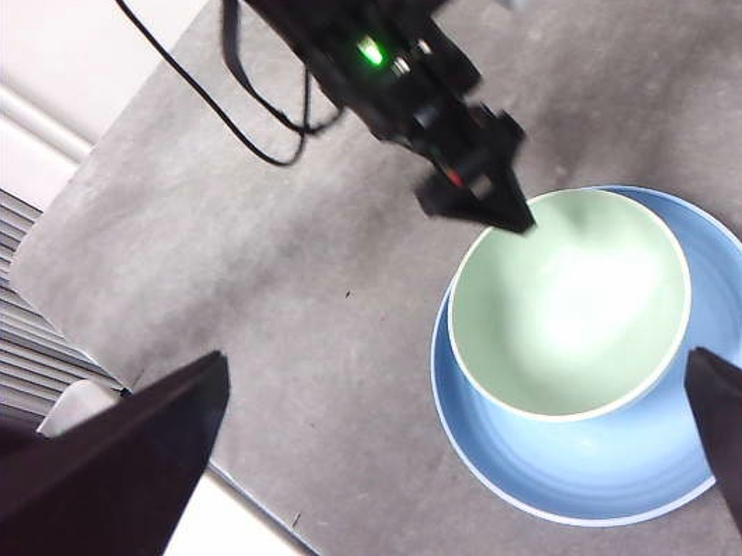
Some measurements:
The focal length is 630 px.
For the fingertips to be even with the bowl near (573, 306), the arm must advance 24.5 cm.
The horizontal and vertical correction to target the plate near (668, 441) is 11.1 cm right and 16.0 cm down.
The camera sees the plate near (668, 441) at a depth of 33.6 cm.
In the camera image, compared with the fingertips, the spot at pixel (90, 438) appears lower.
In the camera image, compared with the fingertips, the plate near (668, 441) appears lower.
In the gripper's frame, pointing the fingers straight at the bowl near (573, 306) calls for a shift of 7.2 cm right and 12.3 cm down.
